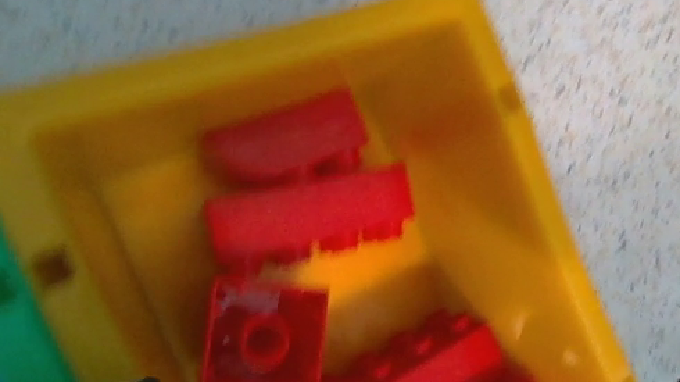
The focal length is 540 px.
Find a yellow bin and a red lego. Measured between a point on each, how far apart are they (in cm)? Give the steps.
Yellow bin: at (97, 184), depth ≈ 16.2 cm
Red lego: at (307, 139), depth ≈ 16.7 cm
Difference across the image ≈ 6.4 cm
Depth difference = 16.7 − 16.2 = 0.5 cm
Total distance = √(difference across the image² + depth difference²) = √(6.4² + 0.5²) = 6.4 cm
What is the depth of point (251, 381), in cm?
15.1
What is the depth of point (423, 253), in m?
0.210
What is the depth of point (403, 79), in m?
0.173
